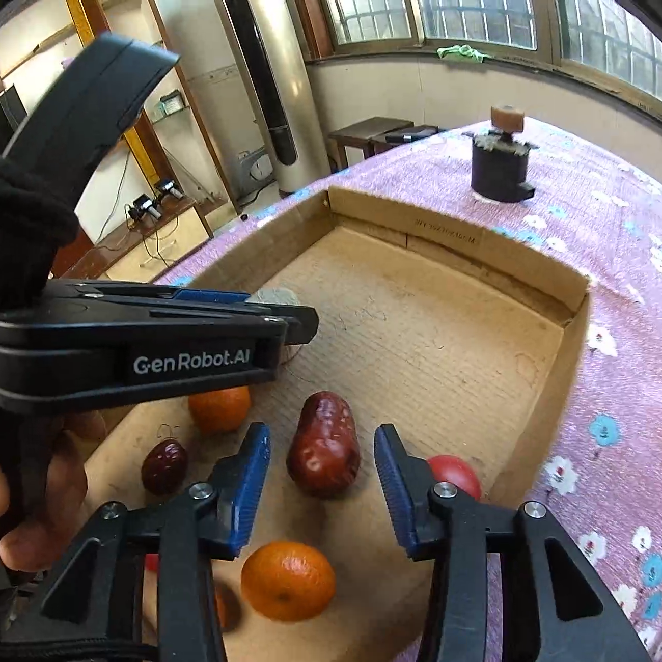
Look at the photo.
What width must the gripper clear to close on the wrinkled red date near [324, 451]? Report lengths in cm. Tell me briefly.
The width across the wrinkled red date near [324, 451] works out to 2.8 cm.
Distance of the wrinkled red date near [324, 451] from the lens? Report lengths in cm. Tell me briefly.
The distance between the lens and the wrinkled red date near [324, 451] is 11.6 cm.
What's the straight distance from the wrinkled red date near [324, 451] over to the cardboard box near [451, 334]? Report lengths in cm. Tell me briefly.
Straight-line distance, the wrinkled red date near [324, 451] to the cardboard box near [451, 334]: 10.0 cm.
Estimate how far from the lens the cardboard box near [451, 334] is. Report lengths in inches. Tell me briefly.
The cardboard box near [451, 334] appears at a camera distance of 6.5 in.
